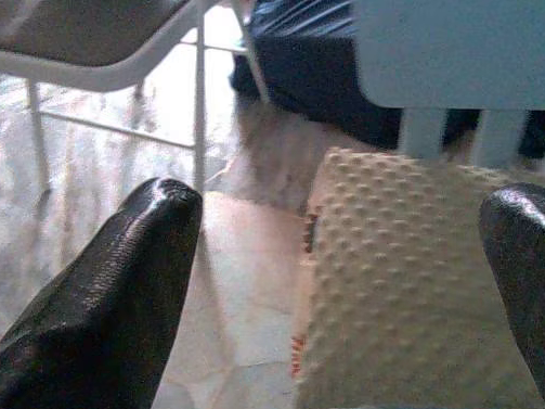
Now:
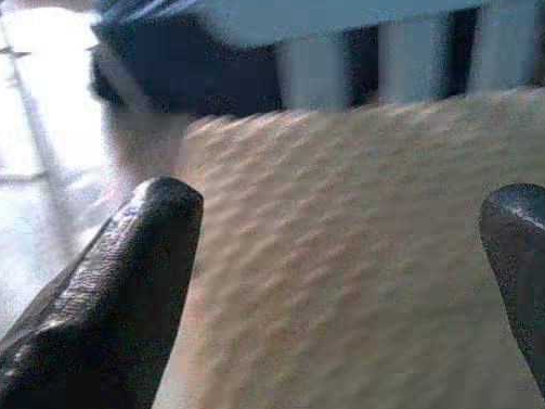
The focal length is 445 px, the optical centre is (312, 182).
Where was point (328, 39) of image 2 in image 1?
[437, 111]
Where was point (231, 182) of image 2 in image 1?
[350, 196]
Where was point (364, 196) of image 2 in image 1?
[437, 229]
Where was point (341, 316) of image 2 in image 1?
[405, 300]
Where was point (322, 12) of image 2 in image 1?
[439, 95]
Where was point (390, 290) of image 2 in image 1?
[440, 292]
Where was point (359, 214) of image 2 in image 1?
[431, 239]
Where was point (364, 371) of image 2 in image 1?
[412, 336]
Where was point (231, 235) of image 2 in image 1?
[344, 231]
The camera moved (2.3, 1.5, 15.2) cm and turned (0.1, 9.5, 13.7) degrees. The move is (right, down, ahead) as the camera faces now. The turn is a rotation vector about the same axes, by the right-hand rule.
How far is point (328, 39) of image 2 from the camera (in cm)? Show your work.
Same point in image 1: (437, 111)
Lens distortion: small
Without the rotation = (437, 111) rotated by (-0.1, -9.5, -13.7) degrees = (341, 96)
Disparity in y = 96 - 39 = 57 px
Pixels from centre = 96 - 182 = -86 px
Depth = (focal length * move down - pixels from centre * move ahead) / disparity = (445 * 1.5 - (-86) * 15.2) / 57 = (667.5 - (-1307.2)) / 57 = 1974.7 / 57 = 34.6 cm
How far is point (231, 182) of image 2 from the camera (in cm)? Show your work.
Same point in image 1: (350, 196)
Lens distortion: small
Without the rotation = (350, 196) rotated by (-0.1, -9.5, -13.7) degrees = (279, 196)
Disparity in x = 279 - 231 = 48 px
Pixels from centre = 279 - 312 = -33 px
Depth = (focal length * move right - pixels from centre * move ahead) / disparity = (445 * 2.3 - (-33) * 15.2) / 48 = (1023.5 - (-501.6)) / 48 = 1525.1 / 48 = 31.8 cm
